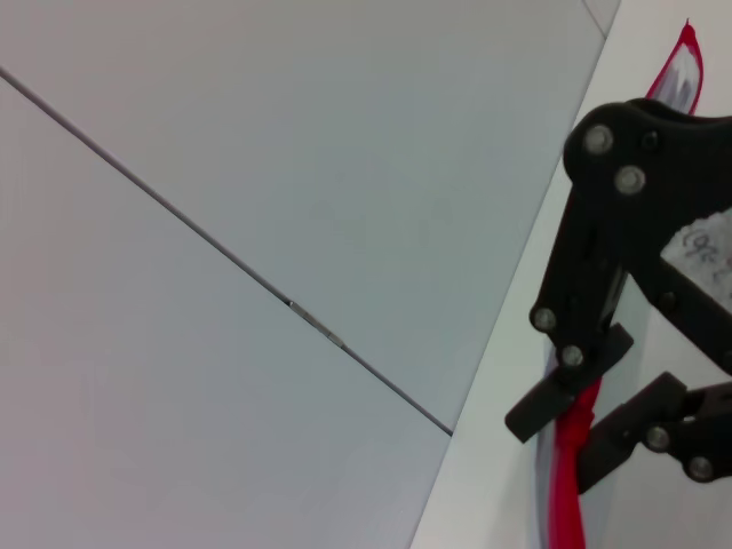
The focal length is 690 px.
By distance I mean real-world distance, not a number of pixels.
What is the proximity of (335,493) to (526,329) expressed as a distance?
0.185 meters

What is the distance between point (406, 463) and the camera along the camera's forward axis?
464 mm

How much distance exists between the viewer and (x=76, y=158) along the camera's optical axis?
326 mm

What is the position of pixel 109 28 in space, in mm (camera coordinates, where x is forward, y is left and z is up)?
(336, 119, 119)

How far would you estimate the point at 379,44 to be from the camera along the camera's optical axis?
453 millimetres

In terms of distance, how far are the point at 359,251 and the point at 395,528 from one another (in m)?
0.182

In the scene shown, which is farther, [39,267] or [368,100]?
[368,100]

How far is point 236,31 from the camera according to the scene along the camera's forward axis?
0.382 m

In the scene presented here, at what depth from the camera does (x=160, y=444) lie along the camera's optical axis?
0.351 m

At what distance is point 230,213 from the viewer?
0.378m

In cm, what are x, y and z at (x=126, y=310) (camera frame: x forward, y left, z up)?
(34.0, 11.3, -1.6)

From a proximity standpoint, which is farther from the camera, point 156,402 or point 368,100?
point 368,100

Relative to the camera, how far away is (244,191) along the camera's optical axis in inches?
15.11

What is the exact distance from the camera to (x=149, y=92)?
0.349 m

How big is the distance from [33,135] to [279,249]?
13.9 centimetres

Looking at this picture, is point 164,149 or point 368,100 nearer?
point 164,149

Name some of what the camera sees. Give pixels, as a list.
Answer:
- red document bag (682, 81)

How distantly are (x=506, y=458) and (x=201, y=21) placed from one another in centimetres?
31.9
